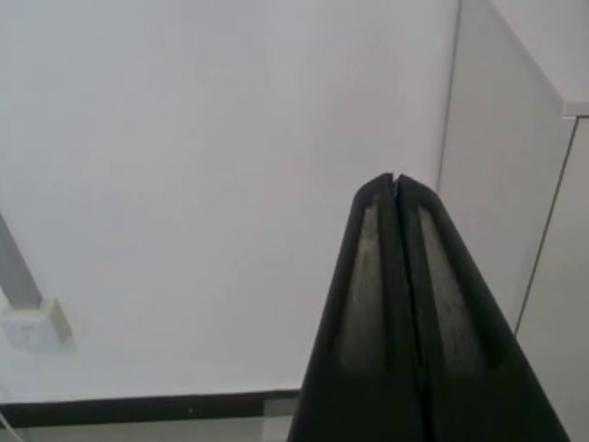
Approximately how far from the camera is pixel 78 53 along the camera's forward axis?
0.576 meters

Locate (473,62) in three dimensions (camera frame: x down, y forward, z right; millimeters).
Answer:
(-136, 488, 153)

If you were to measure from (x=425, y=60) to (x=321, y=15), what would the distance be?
0.113 m

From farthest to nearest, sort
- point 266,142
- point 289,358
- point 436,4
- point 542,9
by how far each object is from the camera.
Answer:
point 289,358 > point 266,142 > point 436,4 > point 542,9

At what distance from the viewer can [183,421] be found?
976 millimetres

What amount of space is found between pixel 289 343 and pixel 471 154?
1.503 ft

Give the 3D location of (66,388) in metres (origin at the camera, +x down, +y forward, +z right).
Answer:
(0.257, 0.932, -0.350)

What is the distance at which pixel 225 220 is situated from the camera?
2.321 feet

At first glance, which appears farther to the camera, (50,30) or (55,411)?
(55,411)

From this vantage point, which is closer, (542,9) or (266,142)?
(542,9)

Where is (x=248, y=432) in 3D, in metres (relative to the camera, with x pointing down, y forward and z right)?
(0.342, 0.954, -0.073)

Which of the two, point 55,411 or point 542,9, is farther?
point 55,411

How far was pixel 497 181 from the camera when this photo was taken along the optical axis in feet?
1.416

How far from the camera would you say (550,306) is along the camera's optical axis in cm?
38.8

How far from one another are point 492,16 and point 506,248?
175 millimetres

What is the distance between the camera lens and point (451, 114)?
0.583m

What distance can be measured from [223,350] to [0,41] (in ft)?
1.634

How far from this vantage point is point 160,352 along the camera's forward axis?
0.873 metres

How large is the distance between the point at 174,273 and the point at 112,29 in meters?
0.322

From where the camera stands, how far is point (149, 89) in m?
0.599

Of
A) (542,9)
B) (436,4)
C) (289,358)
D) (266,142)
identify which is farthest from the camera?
(289,358)

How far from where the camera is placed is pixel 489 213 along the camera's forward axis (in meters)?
0.463

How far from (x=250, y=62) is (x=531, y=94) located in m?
0.305
